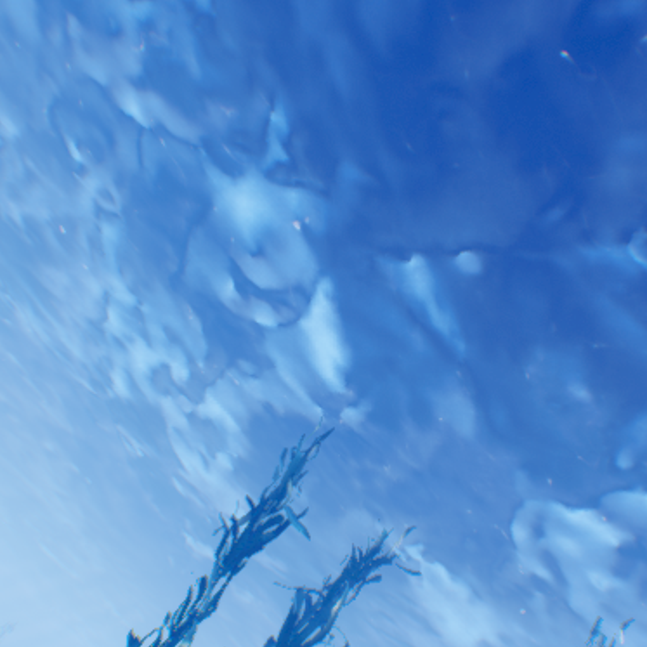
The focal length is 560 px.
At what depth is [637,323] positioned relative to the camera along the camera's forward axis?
28.6 ft

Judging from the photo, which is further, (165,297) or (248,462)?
(248,462)

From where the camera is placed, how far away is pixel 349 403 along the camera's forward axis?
44.9ft

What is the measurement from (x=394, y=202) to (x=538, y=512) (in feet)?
24.7

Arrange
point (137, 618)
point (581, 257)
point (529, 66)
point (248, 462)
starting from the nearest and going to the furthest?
point (529, 66), point (581, 257), point (248, 462), point (137, 618)

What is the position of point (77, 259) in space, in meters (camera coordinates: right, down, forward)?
(-7.27, -1.78, 17.41)

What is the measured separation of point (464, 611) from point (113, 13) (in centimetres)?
1708

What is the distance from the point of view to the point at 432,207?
988cm

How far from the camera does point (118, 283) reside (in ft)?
55.2

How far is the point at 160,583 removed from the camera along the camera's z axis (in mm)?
30595

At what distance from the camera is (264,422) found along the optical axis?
53.3 ft

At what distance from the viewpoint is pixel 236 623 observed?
2717 cm

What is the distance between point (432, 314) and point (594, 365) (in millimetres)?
3119

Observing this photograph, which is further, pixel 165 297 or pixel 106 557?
pixel 106 557

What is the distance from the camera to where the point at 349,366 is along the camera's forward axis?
42.8ft

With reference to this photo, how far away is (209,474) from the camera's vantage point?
65.7ft

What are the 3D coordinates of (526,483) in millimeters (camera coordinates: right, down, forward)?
(4499, 3550, 11658)

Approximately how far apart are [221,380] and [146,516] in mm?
13228

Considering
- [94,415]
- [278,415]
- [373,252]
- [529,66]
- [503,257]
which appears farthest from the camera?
[94,415]

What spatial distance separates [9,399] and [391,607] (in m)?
20.9

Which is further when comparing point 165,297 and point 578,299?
point 165,297

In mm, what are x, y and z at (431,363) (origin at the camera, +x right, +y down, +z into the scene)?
(2295, 890, 11580)

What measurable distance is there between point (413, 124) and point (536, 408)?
5719 millimetres
